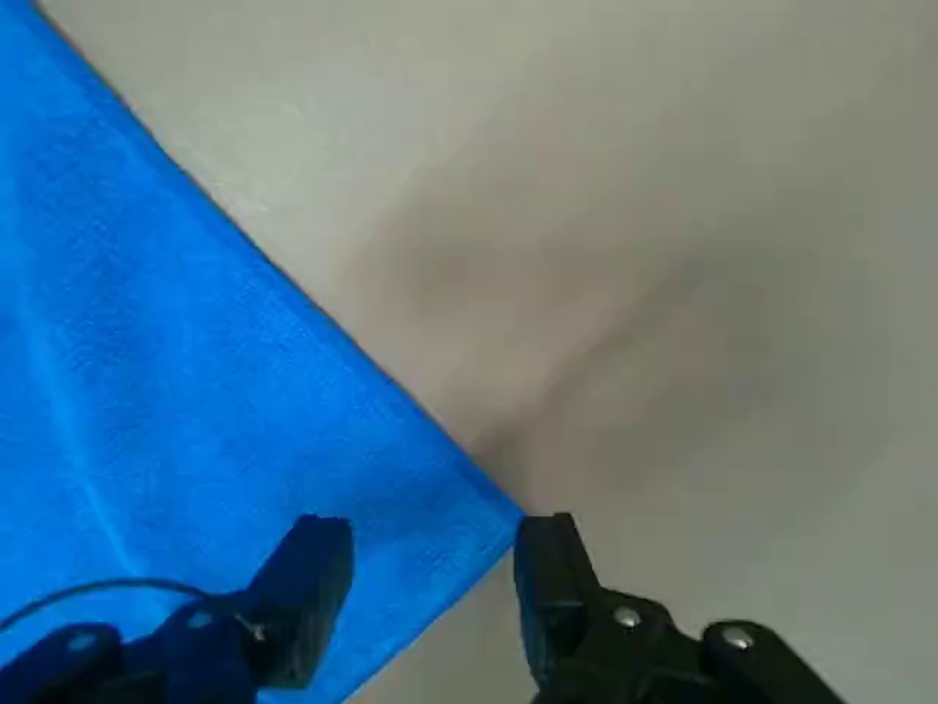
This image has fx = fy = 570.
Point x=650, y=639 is 8.4 cm above the tabletop.
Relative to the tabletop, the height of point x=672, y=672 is 9.0 cm.
